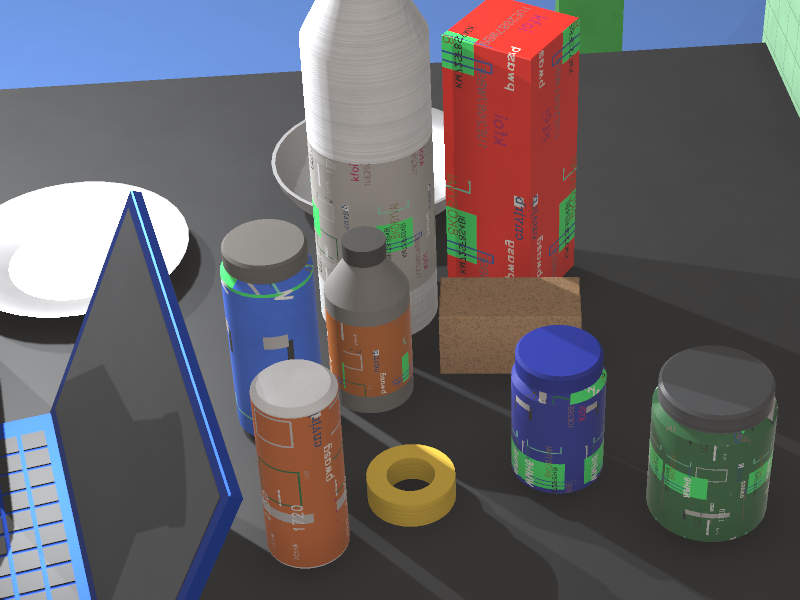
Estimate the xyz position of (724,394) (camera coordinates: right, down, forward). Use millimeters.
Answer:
(197, 57, 1071)

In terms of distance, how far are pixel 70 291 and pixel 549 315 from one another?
37.9 centimetres

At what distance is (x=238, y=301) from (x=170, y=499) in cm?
19.0

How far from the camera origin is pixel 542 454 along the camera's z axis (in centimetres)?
113.6

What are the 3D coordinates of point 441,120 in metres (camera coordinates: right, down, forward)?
(0.035, -0.150, 1.473)

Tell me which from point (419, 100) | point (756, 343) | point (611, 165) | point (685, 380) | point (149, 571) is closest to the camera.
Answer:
point (149, 571)

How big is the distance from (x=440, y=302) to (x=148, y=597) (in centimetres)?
34.6

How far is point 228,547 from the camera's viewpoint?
1.135 m

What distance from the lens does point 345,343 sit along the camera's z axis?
120.2cm

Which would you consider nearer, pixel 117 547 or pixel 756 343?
pixel 117 547

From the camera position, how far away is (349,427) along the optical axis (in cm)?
122.3

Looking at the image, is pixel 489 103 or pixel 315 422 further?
pixel 489 103

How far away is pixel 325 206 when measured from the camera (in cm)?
124.2

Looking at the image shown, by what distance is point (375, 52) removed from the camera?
1156 mm

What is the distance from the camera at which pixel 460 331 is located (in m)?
1.240

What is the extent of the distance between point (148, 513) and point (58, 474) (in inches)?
7.16

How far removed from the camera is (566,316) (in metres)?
1.228
